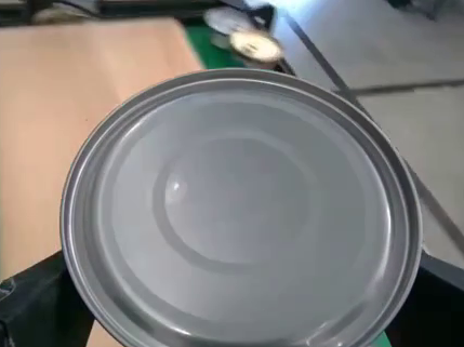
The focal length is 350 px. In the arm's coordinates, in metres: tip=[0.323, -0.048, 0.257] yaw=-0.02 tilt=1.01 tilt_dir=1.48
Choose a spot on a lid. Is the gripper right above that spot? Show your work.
Lid: pixel (241, 215)
Spot straight below the gripper: (241, 254)
Error right in the image: about -0.005 m
Error up in the image: about -0.004 m
Image right, in the arm's axes = (cos(yaw), sin(yaw)) = (cos(-0.02), sin(-0.02)) = (1.000, -0.020)
Image up, in the arm's axes = (-sin(yaw), cos(yaw)) = (0.020, 1.000)
Move = error right * image right + error up * image up = -0.005 * (1.000, -0.020) + (-0.004) * (0.020, 1.000) = (-0.005, -0.004) m
New position = tip + move = (0.323, -0.048) + (-0.005, -0.004) = (0.318, -0.052) m
Distance to move = sqrt((-0.005)^2 + (-0.004)^2) = 0.006 m
Lined up (within 0.02 m)? 0.006 < 0.02, so yes
